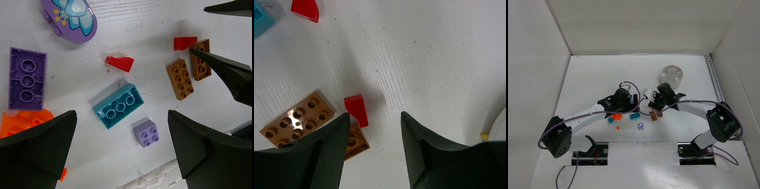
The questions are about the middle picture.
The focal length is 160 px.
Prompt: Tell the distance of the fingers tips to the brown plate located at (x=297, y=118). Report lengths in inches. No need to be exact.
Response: 3 in away.

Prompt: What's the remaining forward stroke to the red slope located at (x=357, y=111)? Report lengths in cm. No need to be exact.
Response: 1 cm in the pointing direction.

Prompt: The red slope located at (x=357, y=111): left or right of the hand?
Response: Should be left.

